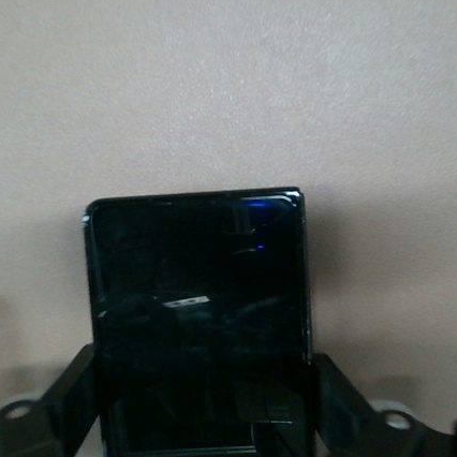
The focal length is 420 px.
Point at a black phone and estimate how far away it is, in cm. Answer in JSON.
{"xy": [198, 275], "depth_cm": 12.6}
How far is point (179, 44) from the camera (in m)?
0.135
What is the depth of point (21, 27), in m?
0.138
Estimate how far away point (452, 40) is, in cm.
12.9
